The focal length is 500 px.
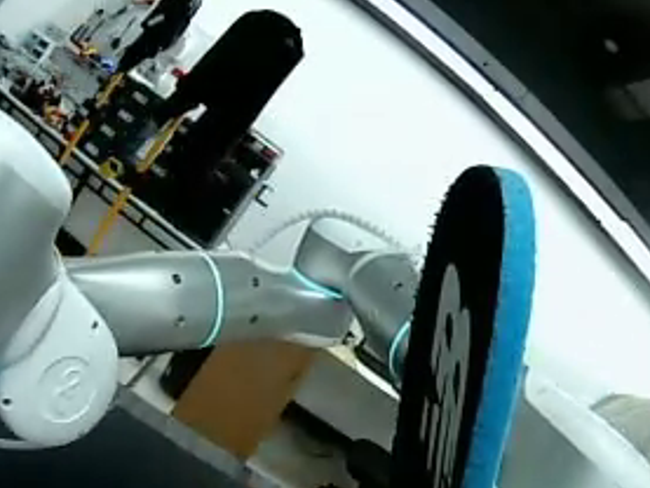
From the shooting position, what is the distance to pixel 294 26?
2133 millimetres

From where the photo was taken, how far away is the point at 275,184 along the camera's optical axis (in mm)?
3211

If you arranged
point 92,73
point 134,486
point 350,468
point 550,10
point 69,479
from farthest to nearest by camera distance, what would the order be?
point 92,73 → point 550,10 → point 350,468 → point 134,486 → point 69,479

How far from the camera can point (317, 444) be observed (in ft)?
11.173

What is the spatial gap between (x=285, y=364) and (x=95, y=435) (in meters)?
1.653

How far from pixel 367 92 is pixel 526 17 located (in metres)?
1.157

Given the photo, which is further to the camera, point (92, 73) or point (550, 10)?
point (92, 73)

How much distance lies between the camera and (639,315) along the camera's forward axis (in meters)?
3.388

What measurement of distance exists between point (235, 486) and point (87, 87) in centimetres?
309.7

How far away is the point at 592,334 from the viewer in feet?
11.038

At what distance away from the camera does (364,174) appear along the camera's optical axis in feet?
10.625

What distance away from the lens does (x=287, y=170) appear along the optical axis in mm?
3211

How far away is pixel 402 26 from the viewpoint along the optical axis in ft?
9.907

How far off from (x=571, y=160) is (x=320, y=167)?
5.292 feet

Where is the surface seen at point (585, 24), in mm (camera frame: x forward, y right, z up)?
(2809, 1595, 1593)

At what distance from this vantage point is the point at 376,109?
10.598 ft

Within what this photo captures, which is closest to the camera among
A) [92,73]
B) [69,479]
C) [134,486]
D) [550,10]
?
[69,479]

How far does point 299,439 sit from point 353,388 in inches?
22.00

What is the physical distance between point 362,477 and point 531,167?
239.5cm

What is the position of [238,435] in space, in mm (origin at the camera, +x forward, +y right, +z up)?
(2348, -470, -923)

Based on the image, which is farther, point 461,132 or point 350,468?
point 461,132

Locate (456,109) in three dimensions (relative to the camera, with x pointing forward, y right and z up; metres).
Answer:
(3.261, 0.844, 0.953)

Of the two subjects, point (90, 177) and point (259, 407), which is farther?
point (90, 177)
